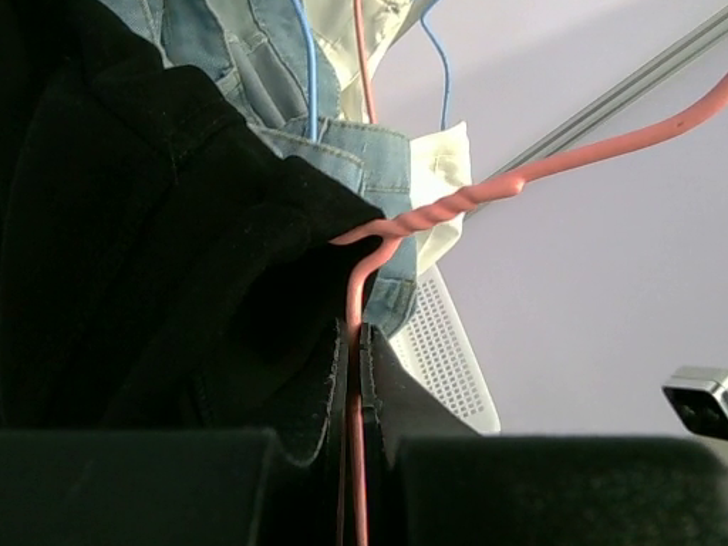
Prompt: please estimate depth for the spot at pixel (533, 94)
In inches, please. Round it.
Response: Close to 36 in.

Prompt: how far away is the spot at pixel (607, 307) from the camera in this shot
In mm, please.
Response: Somewhere near 908 mm.

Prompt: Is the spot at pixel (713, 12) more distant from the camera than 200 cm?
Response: nope

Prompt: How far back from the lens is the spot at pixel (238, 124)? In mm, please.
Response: It's about 172 mm away.

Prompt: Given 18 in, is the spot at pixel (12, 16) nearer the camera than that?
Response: yep

